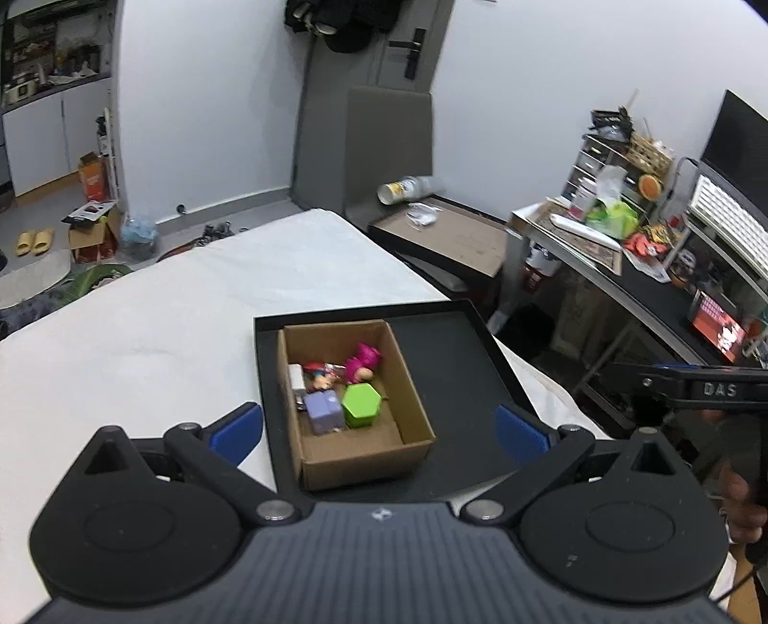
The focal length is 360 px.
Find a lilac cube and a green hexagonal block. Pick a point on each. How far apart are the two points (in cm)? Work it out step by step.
Lilac cube: pixel (324, 408), depth ≈ 45.6 cm
Green hexagonal block: pixel (361, 402), depth ≈ 46.6 cm
Difference in the image plane ≈ 4.8 cm
Depth difference = 46.6 - 45.6 = 1.0 cm
Distance = √(difference in the image plane² + depth difference²) = √(4.8² + 1.0²) = 4.9 cm
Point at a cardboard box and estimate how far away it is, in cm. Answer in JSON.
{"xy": [401, 434], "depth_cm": 48.1}
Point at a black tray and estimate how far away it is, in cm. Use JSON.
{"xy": [462, 376], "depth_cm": 60.9}
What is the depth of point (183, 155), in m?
1.327
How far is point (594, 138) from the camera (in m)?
0.690
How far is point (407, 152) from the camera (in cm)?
110.6
